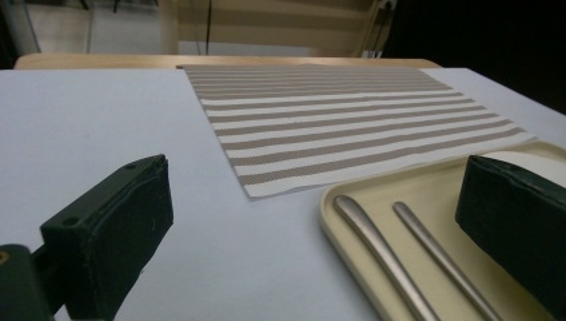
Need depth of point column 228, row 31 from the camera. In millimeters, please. 1502
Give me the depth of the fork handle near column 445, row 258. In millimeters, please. 199
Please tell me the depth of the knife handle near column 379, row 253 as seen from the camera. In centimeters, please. 18.9
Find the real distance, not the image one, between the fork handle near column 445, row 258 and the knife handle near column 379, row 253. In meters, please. 0.051
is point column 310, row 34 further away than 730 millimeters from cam Yes.
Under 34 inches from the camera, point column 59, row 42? No.
